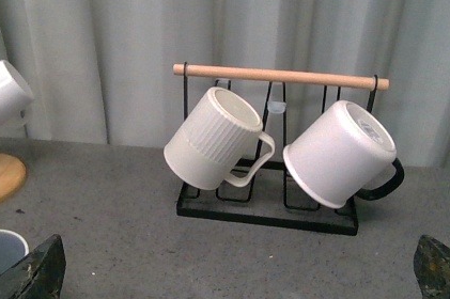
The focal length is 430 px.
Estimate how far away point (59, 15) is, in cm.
58.1
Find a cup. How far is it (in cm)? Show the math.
Pixel: (222, 126)
Edge pixels: (191, 185), (252, 106)
Apparent span = √((252 - 191)² + (185 - 106)²) = 100 px
True span ≈ 11.5 cm
Distance from the camera = focal length · true span / apparent span = 430 · 11.5 / 100 = 49.5 cm
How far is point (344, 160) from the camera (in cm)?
43.6
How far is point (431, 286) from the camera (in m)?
0.092
